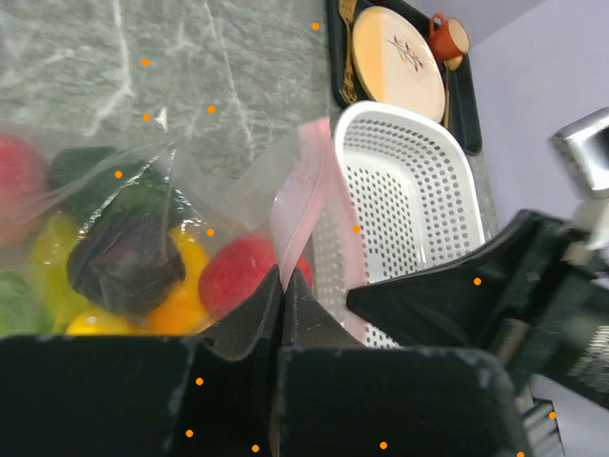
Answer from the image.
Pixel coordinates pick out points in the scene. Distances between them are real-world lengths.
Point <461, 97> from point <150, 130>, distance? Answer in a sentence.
The distance is about 58.1 cm.
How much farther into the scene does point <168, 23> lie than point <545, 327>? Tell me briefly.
About 21.2 cm.
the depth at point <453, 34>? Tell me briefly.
61.9 cm from the camera.
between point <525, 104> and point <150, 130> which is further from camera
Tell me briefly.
Point <525, 104>, by depth.
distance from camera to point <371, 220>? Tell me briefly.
Close to 48.8 cm.
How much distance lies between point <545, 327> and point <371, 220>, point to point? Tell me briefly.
32.4 cm
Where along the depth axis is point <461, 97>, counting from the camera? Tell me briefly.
Around 69.3 cm.
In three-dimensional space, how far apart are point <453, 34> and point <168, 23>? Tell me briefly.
About 47.1 cm apart.
